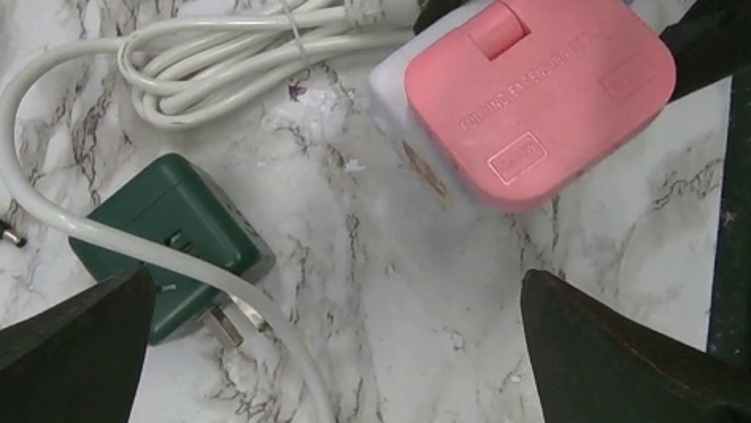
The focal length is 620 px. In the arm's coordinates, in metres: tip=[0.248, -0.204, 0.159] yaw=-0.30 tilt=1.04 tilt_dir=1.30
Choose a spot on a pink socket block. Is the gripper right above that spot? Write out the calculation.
Pink socket block: pixel (534, 91)
Spot straight below the gripper: (365, 297)
Offset right in the picture ≈ 0.054 m
Offset up in the picture ≈ 0.054 m
Picture right, in the arm's axes = (cos(yaw), sin(yaw)) = (cos(-0.30), sin(-0.30)) = (0.955, -0.296)
Picture up, in the arm's axes = (-sin(yaw), cos(yaw)) = (0.296, 0.955)
Move = offset right * picture right + offset up * picture up = 0.054 * (0.955, -0.296) + 0.054 * (0.296, 0.955) = (0.068, 0.036) m
Goal = tip + move = (0.248, -0.204) + (0.068, 0.036) = (0.316, -0.168) m
Distance to move = sqrt(0.068^2 + 0.036^2) = 0.077 m
Lined up (within 0.02 m)? 0.077 >= 0.02, so no
